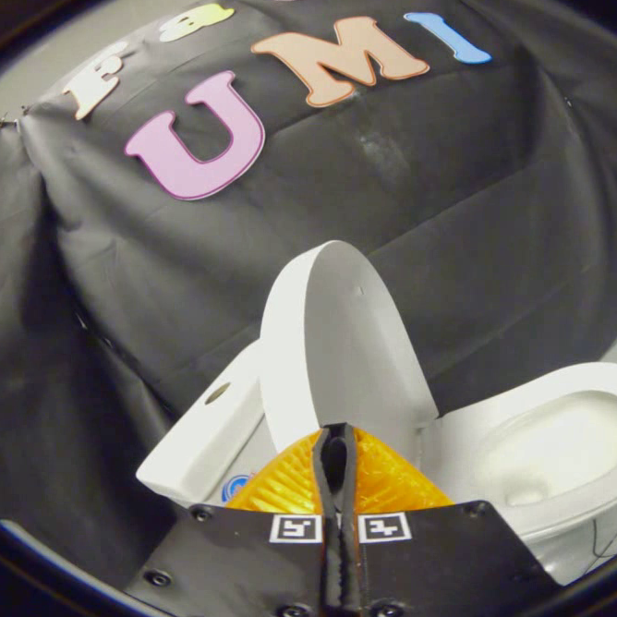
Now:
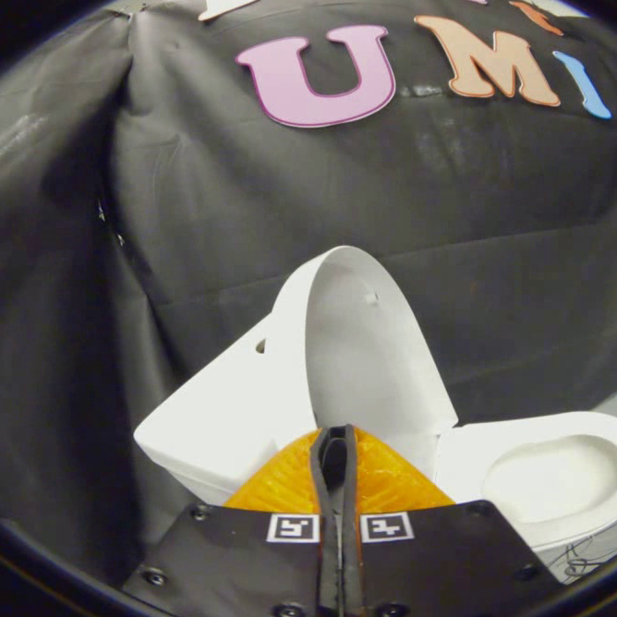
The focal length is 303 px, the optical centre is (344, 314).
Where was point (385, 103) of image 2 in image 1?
[261, 146]
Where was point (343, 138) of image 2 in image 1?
[241, 192]
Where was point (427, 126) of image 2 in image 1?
[308, 149]
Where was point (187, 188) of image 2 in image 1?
[139, 282]
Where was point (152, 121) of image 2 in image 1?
[87, 232]
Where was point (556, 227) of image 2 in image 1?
[482, 190]
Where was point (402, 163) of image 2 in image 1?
[300, 194]
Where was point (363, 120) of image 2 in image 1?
[250, 170]
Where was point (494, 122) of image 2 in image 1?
[369, 116]
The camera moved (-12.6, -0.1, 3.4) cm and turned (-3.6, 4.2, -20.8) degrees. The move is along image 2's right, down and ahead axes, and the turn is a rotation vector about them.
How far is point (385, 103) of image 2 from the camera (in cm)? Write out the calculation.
Same point in image 1: (261, 146)
Lens distortion: too large to triangulate
Estimated depth ≈ 43.2 cm
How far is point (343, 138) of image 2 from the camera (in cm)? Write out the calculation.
Same point in image 1: (241, 192)
Lens distortion: too large to triangulate
Estimated depth ≈ 47.1 cm
